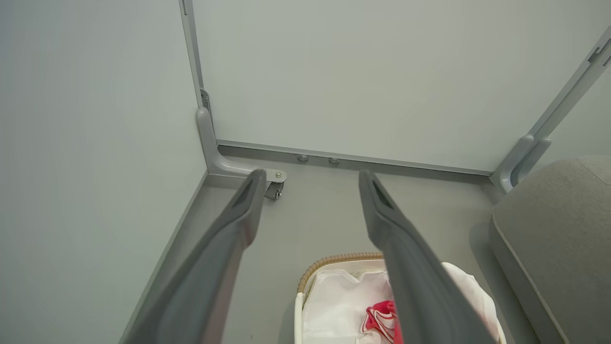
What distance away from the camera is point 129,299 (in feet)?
1.133

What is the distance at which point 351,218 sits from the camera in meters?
0.650

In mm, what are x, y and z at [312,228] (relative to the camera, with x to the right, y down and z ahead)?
(20, 169, 611)

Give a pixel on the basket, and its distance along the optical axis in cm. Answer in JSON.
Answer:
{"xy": [330, 262], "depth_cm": 39.5}

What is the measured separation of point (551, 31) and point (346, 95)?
48.9cm

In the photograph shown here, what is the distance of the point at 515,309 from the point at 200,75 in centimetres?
93.6

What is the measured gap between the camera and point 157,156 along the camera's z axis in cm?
38.2

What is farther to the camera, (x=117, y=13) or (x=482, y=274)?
(x=482, y=274)

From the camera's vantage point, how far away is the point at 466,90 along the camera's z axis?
0.594 m

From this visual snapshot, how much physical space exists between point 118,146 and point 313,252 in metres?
0.443

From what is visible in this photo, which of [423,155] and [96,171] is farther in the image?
[423,155]

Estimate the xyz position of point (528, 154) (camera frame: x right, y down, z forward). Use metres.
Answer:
(0.710, -0.028, 0.713)

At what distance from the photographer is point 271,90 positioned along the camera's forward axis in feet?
1.978

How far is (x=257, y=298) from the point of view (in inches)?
18.59

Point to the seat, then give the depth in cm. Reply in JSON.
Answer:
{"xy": [558, 224], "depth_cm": 40.7}

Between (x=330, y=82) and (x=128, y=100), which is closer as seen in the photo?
(x=128, y=100)

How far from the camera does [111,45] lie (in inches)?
10.18

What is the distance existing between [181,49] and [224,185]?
0.380m

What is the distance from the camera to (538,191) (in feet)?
1.517
